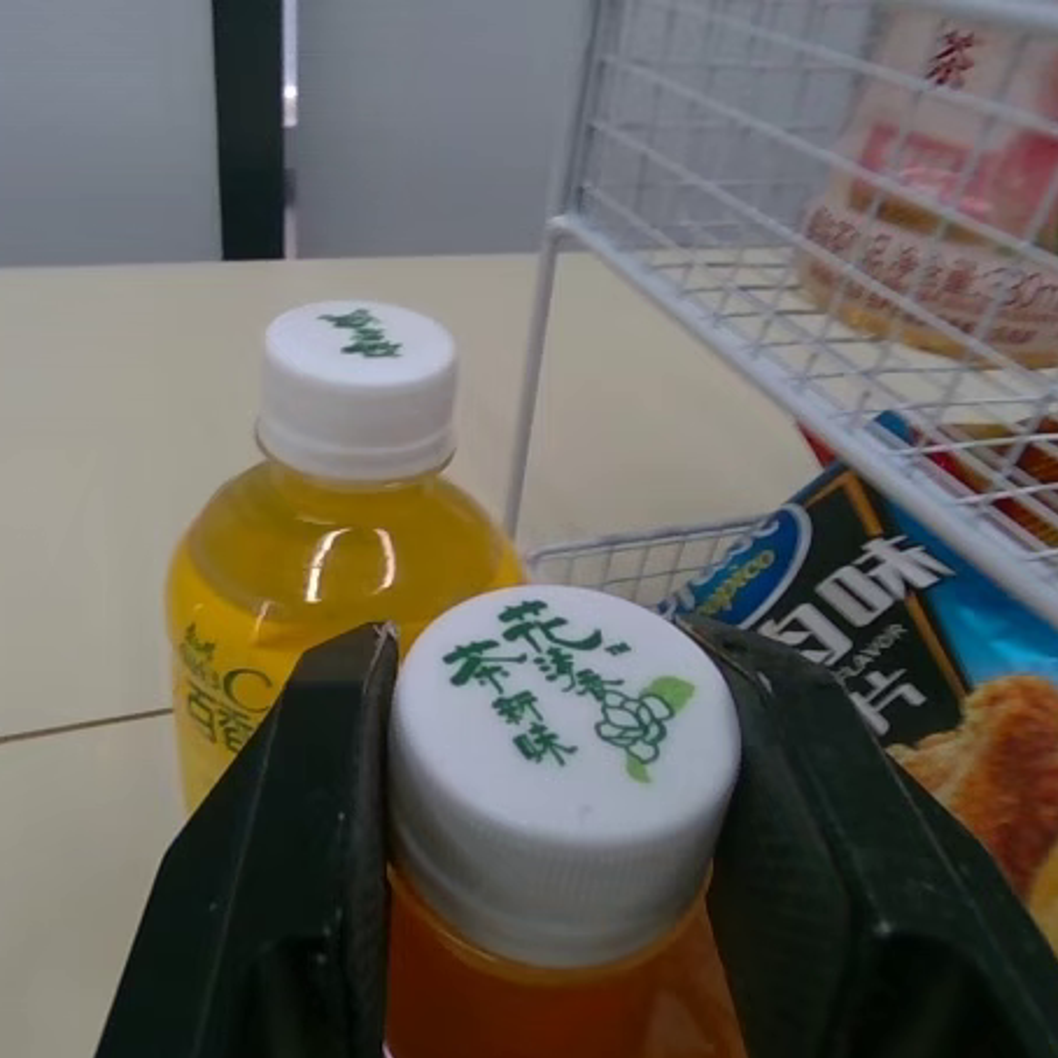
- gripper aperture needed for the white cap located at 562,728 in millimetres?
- 28 mm
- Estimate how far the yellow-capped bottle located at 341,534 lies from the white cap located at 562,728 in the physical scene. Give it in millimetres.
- 70 mm
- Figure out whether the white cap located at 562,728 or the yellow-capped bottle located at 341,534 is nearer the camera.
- The white cap
